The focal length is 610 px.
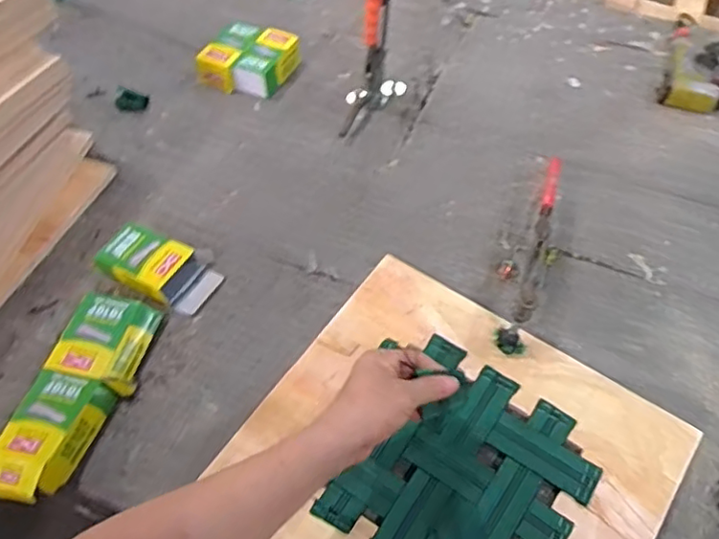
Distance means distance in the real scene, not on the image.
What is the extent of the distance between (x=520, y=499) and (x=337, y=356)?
0.265 m

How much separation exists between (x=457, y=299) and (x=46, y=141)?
1.934ft

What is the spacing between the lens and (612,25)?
3.979 feet

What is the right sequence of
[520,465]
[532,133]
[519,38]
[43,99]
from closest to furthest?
[520,465] → [43,99] → [532,133] → [519,38]

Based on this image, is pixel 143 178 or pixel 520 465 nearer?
pixel 520 465

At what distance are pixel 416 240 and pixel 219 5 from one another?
2.101 ft

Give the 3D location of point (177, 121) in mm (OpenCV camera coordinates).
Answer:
(-303, -247, 1038)

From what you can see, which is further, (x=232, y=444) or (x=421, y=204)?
(x=421, y=204)

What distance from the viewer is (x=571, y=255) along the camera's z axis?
2.834 ft

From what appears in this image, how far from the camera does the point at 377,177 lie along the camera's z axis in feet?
3.138

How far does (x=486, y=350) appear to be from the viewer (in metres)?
0.748

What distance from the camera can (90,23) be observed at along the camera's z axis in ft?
3.891

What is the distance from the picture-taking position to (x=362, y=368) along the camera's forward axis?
57.5cm

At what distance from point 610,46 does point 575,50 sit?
64 mm

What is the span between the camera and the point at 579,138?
3.318ft

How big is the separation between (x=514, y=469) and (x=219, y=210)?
54.6 cm

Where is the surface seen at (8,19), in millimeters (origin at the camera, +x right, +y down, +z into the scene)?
(-404, -287, 725)

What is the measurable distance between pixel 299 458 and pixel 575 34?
103.4cm

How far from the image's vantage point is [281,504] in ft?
1.666

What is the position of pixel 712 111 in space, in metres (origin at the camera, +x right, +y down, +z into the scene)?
(0.603, -0.270, 1.035)

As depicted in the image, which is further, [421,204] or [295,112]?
[295,112]

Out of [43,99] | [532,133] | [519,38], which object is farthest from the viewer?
[519,38]

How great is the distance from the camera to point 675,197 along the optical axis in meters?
0.930
